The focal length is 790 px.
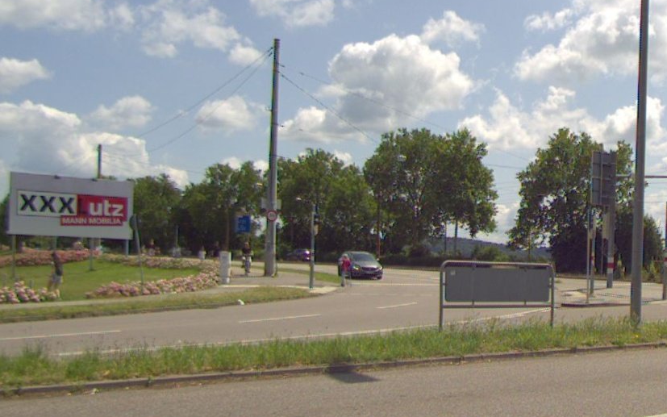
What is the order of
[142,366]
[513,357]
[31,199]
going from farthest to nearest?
[31,199] → [513,357] → [142,366]

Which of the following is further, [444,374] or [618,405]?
[444,374]

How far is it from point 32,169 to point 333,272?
98.6ft

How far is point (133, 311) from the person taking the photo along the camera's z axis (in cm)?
2195

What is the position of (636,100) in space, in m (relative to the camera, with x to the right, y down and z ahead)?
(5.12, -1.81, 12.98)

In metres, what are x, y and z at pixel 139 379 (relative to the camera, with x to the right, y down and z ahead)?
(-1.85, 1.62, 8.27)

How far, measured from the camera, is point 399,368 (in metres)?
9.04

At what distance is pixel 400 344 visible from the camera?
988cm

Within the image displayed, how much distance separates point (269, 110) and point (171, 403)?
36.6 m

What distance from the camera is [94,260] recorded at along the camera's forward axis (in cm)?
6584

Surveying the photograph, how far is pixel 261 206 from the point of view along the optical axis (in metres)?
42.5

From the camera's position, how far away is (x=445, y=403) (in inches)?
282

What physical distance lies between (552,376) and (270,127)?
3546 cm

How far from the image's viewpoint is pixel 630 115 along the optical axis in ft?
42.5

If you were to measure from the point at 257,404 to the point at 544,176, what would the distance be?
7318cm

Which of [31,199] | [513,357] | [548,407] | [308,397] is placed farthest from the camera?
[31,199]

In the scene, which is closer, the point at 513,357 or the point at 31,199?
the point at 513,357

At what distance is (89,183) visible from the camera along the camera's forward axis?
64.5 meters

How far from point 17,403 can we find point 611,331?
8.12 metres

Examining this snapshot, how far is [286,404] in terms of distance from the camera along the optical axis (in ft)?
23.9

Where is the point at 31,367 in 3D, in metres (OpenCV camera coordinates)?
(-2.78, 1.47, 8.23)

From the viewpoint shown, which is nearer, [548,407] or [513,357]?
[548,407]

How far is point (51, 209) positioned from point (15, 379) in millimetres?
57906
